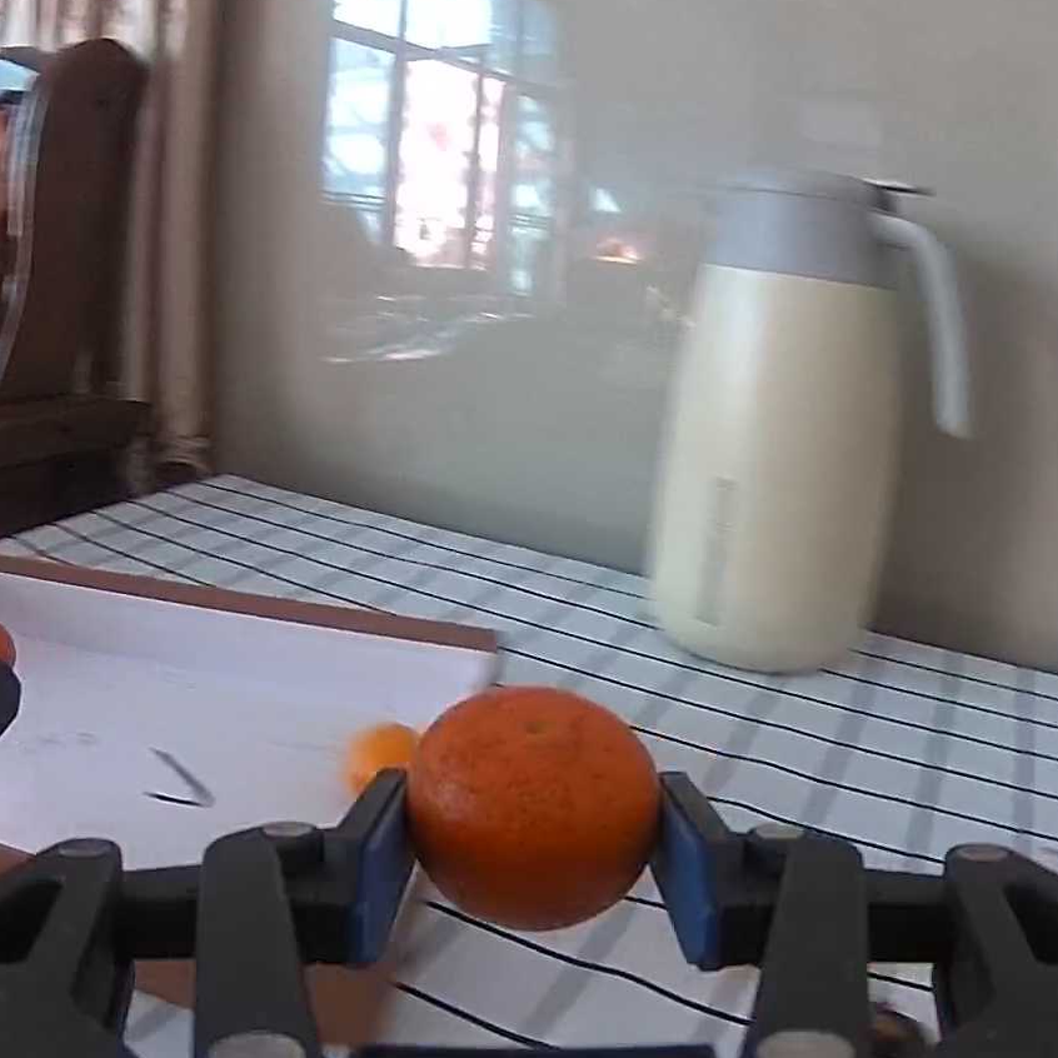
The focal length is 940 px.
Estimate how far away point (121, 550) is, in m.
0.623
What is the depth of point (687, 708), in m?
0.472
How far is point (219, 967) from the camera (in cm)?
6.8
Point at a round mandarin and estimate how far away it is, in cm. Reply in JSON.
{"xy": [532, 784], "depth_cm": 12.4}
